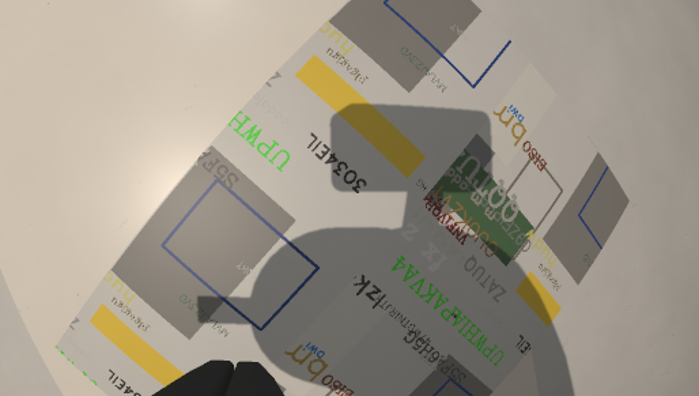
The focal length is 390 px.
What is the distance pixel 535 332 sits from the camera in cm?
20.8

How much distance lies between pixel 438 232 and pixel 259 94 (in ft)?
0.361

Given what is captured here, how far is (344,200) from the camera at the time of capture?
7.24 inches

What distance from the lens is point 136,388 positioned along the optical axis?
0.553ft

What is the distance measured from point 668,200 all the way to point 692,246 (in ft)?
0.201

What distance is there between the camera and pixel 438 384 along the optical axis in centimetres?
19.8

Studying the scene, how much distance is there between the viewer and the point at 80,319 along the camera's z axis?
0.532 feet

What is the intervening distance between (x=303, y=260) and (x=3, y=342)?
190mm

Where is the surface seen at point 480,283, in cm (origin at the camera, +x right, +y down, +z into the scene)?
(7.1, 4.5, 19.9)

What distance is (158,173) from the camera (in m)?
0.168

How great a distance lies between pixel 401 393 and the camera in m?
0.194

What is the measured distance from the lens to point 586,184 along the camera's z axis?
8.26 inches

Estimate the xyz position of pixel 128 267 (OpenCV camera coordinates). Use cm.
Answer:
(-10.7, 3.4, 16.7)

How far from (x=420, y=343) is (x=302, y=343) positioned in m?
0.062

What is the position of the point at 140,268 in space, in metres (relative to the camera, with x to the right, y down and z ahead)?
(-0.100, 0.034, 0.168)

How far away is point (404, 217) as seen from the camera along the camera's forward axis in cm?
18.9

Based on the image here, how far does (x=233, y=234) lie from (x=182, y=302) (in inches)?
1.69
